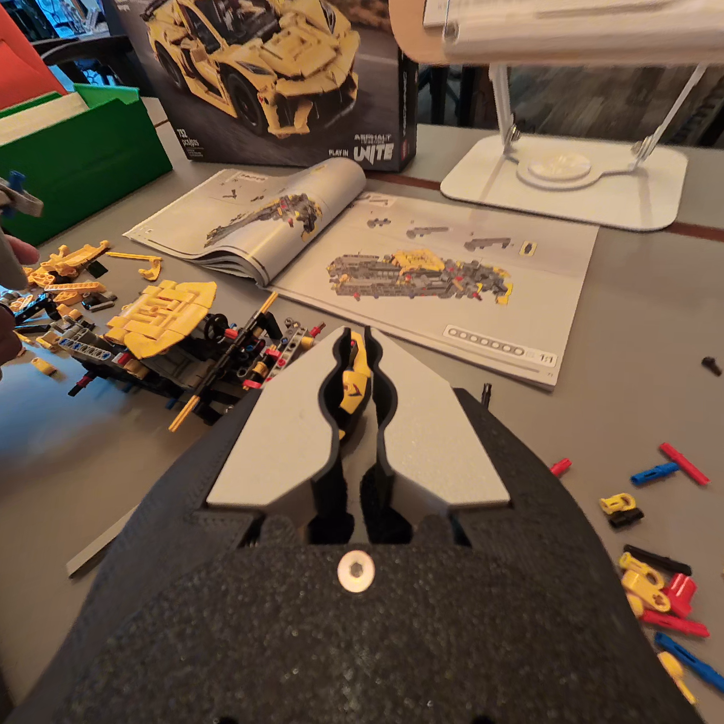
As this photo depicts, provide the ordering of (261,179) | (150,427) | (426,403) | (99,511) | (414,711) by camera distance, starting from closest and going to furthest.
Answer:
(414,711)
(426,403)
(99,511)
(150,427)
(261,179)

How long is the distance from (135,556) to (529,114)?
2812 millimetres

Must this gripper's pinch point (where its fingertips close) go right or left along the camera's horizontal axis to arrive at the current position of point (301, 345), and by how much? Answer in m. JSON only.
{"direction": "left", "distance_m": 0.044}

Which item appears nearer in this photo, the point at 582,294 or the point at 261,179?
the point at 582,294

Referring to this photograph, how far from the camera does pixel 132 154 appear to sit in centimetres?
45.9

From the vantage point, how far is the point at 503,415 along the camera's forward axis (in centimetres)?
19.8

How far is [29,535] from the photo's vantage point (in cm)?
19.2

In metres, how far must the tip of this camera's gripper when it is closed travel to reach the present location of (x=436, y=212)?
0.253

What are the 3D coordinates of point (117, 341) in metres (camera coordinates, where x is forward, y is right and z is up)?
(0.196, -0.158, 0.013)

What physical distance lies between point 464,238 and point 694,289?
7.17 inches

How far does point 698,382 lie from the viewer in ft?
0.633

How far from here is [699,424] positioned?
0.586ft

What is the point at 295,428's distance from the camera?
81mm

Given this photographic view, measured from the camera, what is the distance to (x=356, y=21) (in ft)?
1.001

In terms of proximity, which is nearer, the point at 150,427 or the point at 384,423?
the point at 384,423

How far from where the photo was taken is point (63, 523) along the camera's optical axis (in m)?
0.193

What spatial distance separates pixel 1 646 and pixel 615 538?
1.064 ft

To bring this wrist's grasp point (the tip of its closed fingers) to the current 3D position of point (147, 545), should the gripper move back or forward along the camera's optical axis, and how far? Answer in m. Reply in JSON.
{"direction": "back", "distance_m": 0.096}

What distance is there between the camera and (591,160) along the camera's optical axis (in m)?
0.348

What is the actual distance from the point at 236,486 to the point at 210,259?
316mm

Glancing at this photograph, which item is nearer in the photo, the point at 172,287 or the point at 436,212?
the point at 172,287

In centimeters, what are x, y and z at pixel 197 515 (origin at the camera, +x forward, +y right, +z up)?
(6.2, -3.3, -3.1)

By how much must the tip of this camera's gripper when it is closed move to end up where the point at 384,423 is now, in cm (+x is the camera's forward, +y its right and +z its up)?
(-6.2, 0.8, -3.3)

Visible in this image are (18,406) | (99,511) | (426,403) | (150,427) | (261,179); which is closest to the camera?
(426,403)

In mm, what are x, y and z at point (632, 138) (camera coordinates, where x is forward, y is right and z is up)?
(1677, 1496, 1235)

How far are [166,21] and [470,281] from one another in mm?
496

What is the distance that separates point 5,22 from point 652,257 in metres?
1.266
